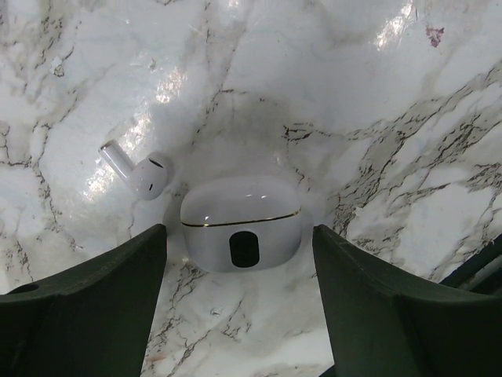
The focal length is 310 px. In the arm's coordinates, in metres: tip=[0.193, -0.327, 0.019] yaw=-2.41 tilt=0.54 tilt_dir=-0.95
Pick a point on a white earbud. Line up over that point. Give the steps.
White earbud: at (147, 178)
Where the gripper would land: (240, 231)
Gap right in the picture: about -0.040 m
Gap up in the picture: about 0.029 m
Picture right, in the arm's axes = (cos(yaw), sin(yaw)) = (cos(-2.41), sin(-2.41)) = (-0.744, -0.668)
Picture up, in the arm's axes = (-sin(yaw), cos(yaw)) = (0.668, -0.744)
Move = gap right * picture right + gap up * picture up = -0.040 * (-0.744, -0.668) + 0.029 * (0.668, -0.744) = (0.049, 0.005) m
Target = tip + move = (0.193, -0.327) + (0.049, 0.005) = (0.242, -0.322) m
Length of the move = sqrt(0.049^2 + 0.005^2) = 0.049 m
Lined up to begin with (within 0.02 m)? 0.049 >= 0.02, so no
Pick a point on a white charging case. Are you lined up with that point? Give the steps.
White charging case: at (241, 221)
Where the gripper would land: (240, 231)
Gap right in the picture: about 0.001 m
Gap up in the picture: about 0.013 m
Picture right, in the arm's axes = (cos(yaw), sin(yaw)) = (cos(-2.41), sin(-2.41)) = (-0.744, -0.668)
Picture up, in the arm's axes = (-sin(yaw), cos(yaw)) = (0.668, -0.744)
Move = gap right * picture right + gap up * picture up = 0.001 * (-0.744, -0.668) + 0.013 * (0.668, -0.744) = (0.008, -0.010) m
Target = tip + move = (0.193, -0.327) + (0.008, -0.010) = (0.201, -0.337) m
Length of the move = sqrt(0.008^2 + (-0.010)^2) = 0.013 m
Lined up (within 0.02 m)? 0.013 < 0.02, so yes
